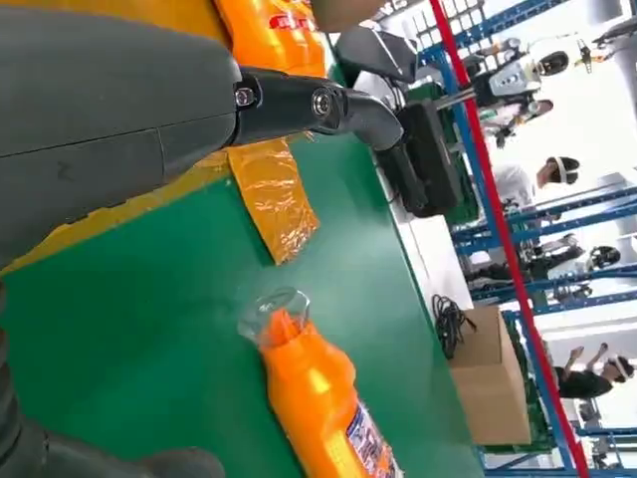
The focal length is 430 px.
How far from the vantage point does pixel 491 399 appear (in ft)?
3.04

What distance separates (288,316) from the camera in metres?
0.35

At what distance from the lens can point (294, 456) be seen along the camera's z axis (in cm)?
39.1

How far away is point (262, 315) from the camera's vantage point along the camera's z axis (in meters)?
0.36

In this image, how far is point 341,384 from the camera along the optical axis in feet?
1.20

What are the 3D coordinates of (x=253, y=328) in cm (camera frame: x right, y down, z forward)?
(-5.5, 7.5, 35.7)

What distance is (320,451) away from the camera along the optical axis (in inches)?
13.78

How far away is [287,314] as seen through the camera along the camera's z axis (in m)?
0.36

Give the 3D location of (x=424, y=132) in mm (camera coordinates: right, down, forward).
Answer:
(233, -234, 957)

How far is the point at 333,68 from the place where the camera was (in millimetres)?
795

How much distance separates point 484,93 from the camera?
4.16m
